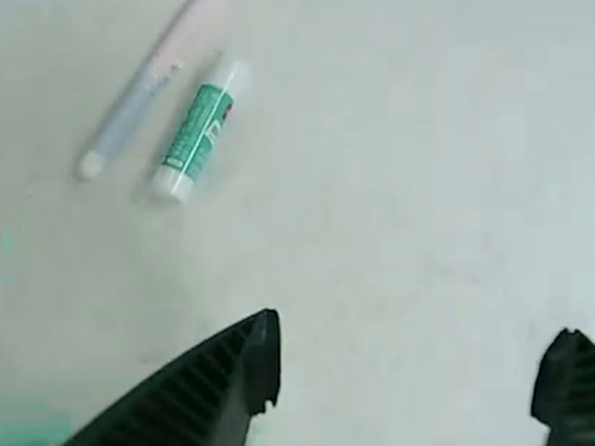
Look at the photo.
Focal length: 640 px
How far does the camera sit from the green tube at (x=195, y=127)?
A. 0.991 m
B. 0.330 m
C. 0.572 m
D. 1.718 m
B
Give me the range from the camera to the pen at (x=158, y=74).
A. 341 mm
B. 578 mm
A
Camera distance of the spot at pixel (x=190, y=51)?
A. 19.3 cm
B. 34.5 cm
B
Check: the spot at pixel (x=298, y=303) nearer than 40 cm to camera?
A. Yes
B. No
A
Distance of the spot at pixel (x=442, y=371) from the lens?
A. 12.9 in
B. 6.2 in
A
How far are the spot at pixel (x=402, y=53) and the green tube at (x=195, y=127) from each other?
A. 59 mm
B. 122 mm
B
